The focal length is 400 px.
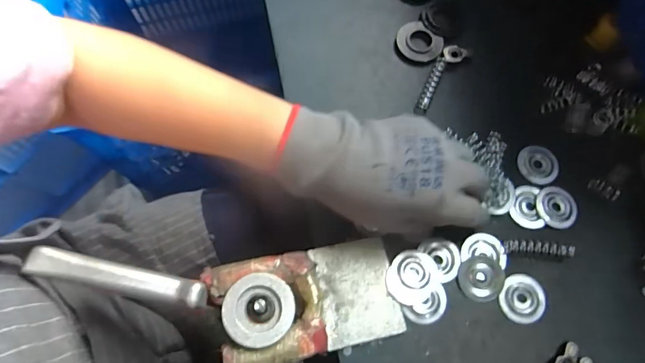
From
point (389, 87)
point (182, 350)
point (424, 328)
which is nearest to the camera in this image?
point (424, 328)

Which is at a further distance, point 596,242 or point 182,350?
point 182,350

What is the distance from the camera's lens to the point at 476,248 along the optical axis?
318 mm

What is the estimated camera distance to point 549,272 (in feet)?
1.039

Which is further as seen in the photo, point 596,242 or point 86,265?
point 596,242

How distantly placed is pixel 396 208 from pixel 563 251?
0.155 metres

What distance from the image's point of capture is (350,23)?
384mm

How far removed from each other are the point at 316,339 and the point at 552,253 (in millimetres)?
198

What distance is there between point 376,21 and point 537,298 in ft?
0.919

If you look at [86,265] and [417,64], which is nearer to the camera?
[86,265]

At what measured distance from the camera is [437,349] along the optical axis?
0.296 meters

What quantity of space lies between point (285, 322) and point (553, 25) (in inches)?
14.31

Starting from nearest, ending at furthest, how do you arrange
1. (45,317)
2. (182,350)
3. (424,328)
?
1. (45,317)
2. (424,328)
3. (182,350)

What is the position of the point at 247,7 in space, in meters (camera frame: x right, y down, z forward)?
(-0.191, -0.439, 1.012)

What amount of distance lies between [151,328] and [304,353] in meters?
0.219

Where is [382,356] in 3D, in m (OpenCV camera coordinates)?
(0.044, 0.129, 0.295)

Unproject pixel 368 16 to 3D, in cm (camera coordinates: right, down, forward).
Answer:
(4.5, -15.9, 38.7)

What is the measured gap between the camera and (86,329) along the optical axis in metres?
0.360

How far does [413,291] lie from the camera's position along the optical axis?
0.306 meters

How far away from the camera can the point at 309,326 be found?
0.889 ft

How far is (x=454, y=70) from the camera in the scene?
0.370m

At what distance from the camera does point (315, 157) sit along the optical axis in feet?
0.841

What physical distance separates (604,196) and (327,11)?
0.296 m
